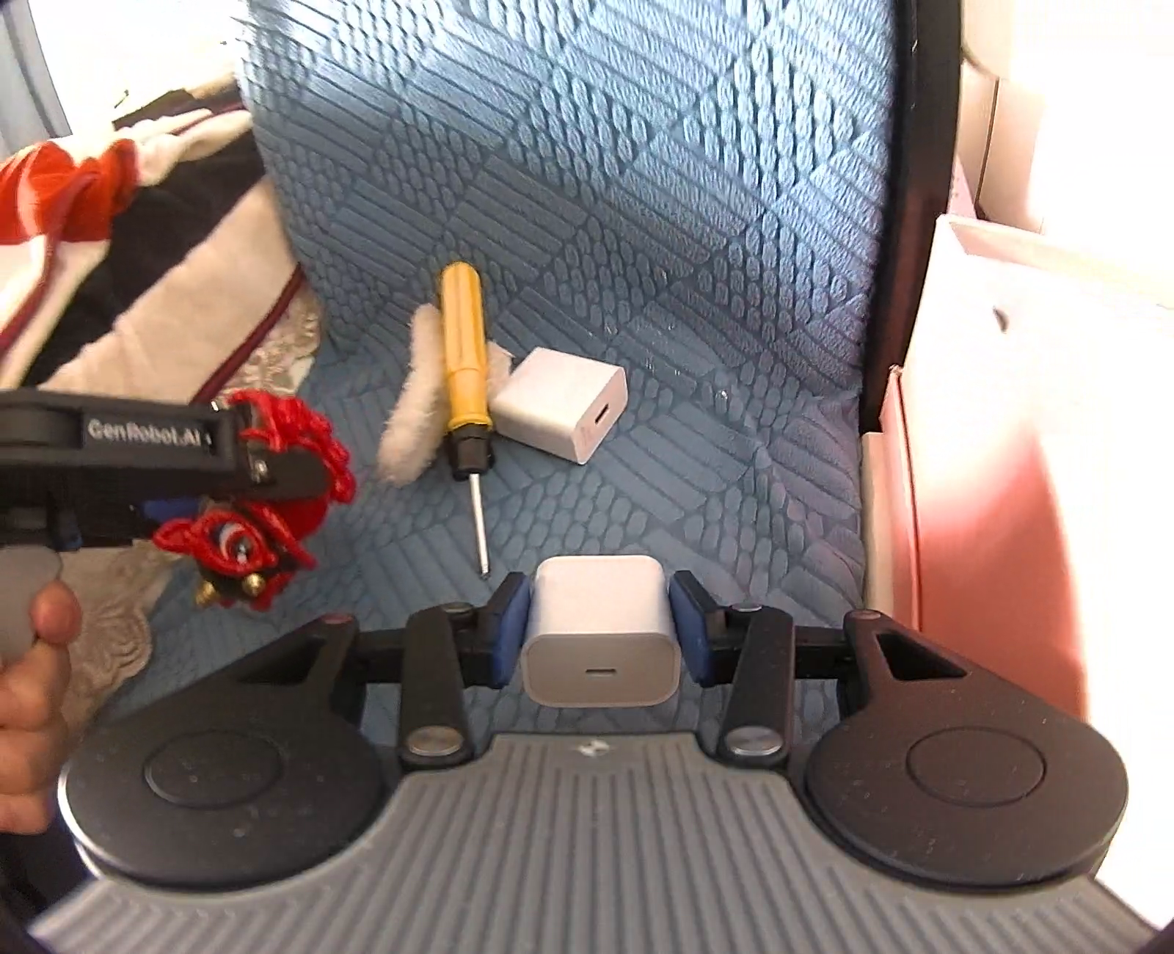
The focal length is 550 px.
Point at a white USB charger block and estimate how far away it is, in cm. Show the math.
Position in the image: (560, 402)
Opposite edges: (507, 381), (615, 421)
Size in pixels = √((615 − 507)² + (421 − 381)²) = 115 px
Actual size ≈ 5.7 cm
Depth = focal length × actual size ÷ size in pixels = 550 × 5.7 ÷ 115 = 27.3 cm
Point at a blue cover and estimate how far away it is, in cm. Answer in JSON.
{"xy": [662, 183], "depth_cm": 22.7}
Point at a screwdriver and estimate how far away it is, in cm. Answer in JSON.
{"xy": [467, 365], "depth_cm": 25.1}
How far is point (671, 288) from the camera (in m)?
0.265
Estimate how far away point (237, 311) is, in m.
0.274
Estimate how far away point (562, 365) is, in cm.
27.4
